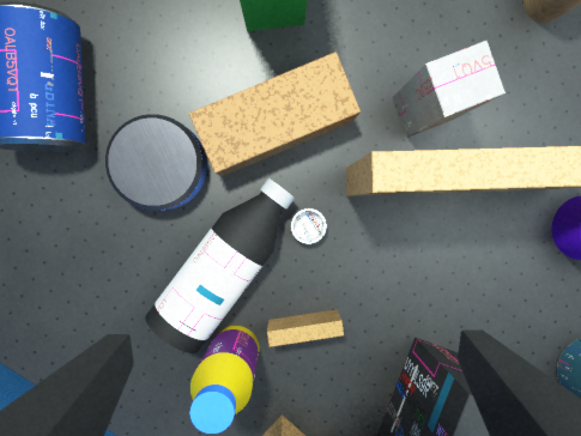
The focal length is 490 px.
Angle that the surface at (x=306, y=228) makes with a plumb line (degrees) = 90°
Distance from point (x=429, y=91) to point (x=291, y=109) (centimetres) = 12 cm
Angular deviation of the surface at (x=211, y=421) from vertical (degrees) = 90°
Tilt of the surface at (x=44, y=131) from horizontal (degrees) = 34°
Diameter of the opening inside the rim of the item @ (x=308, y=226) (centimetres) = 3 cm
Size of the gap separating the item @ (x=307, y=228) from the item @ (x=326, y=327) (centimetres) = 7 cm
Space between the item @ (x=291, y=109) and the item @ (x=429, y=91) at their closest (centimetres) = 4 cm
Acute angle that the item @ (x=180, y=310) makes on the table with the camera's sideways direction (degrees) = 53°
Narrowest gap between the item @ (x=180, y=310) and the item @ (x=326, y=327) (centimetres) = 4 cm
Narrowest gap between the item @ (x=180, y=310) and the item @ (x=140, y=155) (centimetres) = 3 cm
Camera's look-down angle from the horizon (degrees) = 88°
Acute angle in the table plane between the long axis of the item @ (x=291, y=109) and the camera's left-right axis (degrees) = 23°
